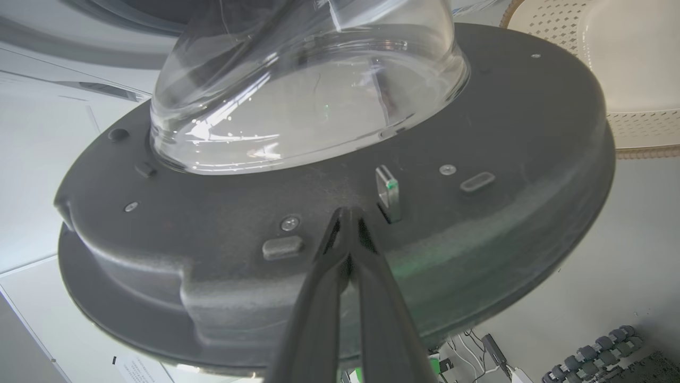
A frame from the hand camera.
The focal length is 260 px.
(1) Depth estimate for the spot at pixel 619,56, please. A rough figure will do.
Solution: 333 mm.
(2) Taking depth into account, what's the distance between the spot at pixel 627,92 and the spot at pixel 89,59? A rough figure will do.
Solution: 668 mm.
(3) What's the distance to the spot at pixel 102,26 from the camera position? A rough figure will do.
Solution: 236 mm.
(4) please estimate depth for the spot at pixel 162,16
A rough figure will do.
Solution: 253 mm.
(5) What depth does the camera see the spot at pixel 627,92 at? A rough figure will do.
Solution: 336 mm.
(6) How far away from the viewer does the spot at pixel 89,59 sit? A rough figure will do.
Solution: 262 mm.
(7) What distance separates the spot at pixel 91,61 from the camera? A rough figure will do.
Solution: 265 mm.
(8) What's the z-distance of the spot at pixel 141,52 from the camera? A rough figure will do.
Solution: 287 mm.
